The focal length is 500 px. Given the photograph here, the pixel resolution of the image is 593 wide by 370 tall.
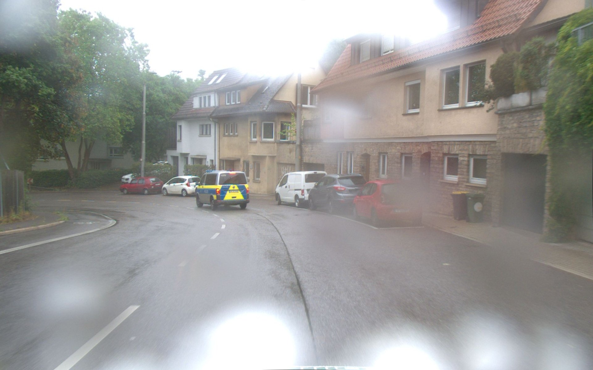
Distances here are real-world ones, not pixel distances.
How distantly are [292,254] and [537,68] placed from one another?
7662 millimetres

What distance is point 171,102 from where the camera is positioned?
53162 mm

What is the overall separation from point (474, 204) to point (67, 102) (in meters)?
20.2

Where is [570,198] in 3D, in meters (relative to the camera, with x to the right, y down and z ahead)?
(6.10, 0.35, 11.28)

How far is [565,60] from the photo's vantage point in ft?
36.1

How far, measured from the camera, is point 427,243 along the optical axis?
39.6ft

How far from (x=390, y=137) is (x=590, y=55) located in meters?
13.7

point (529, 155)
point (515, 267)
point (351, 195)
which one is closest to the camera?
point (515, 267)

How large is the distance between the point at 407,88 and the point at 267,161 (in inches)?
643

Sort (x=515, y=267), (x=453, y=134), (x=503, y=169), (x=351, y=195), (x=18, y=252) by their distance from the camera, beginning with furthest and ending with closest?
(x=351, y=195) → (x=453, y=134) → (x=503, y=169) → (x=18, y=252) → (x=515, y=267)

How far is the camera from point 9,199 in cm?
1906

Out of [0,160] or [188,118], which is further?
[188,118]

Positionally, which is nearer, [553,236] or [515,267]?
[515,267]

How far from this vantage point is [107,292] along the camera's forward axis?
682 centimetres

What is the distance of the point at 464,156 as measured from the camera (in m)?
17.9

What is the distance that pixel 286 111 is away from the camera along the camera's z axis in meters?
36.3

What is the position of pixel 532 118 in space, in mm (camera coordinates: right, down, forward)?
(6023, -1570, 13009)

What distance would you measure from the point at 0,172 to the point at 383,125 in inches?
639

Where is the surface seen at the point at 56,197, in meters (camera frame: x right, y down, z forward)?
(-19.93, 1.20, 40.52)

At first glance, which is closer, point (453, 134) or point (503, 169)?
point (503, 169)

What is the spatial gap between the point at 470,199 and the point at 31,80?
18112 mm

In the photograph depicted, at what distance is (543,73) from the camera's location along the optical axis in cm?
1217

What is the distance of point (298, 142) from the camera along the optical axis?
3361cm
